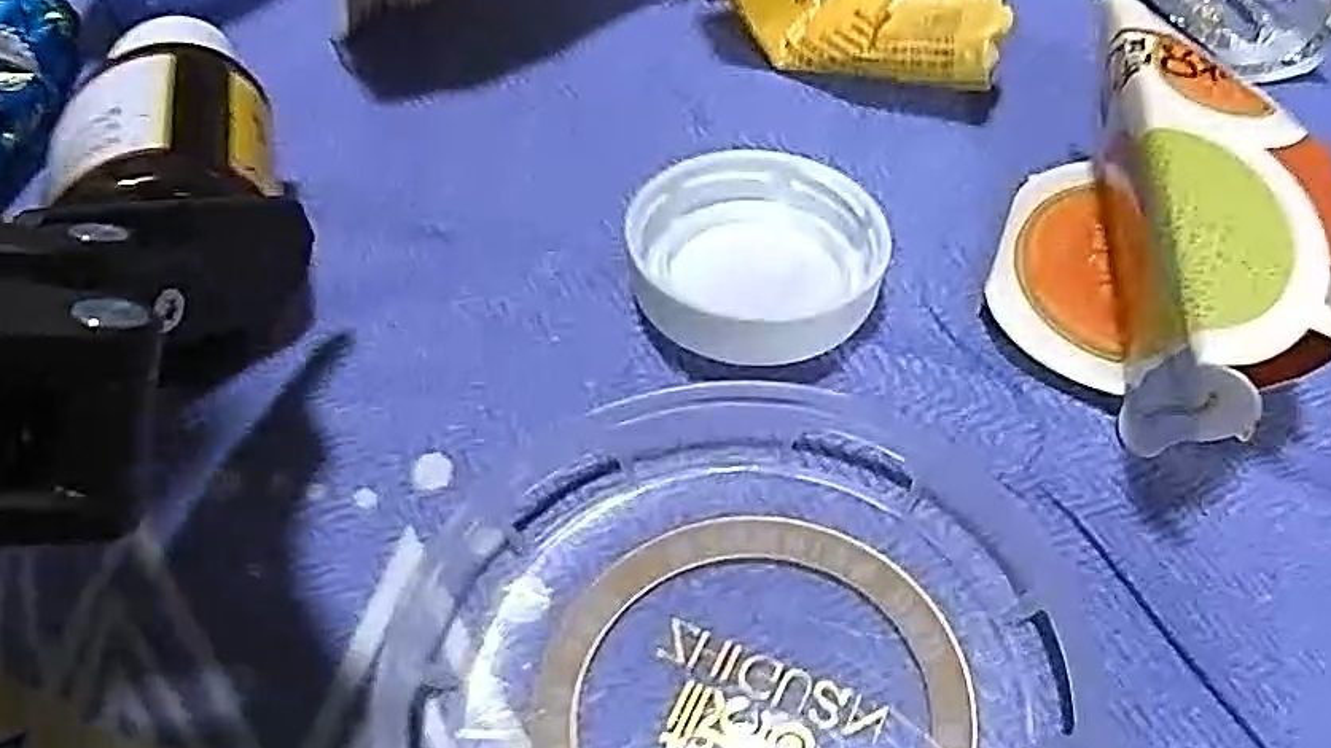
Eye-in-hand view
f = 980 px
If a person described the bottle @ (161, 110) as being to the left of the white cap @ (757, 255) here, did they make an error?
no
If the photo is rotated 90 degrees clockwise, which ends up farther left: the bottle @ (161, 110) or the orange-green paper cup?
the orange-green paper cup
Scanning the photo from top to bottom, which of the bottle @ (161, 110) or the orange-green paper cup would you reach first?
the bottle
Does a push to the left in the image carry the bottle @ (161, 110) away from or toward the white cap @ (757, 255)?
away from
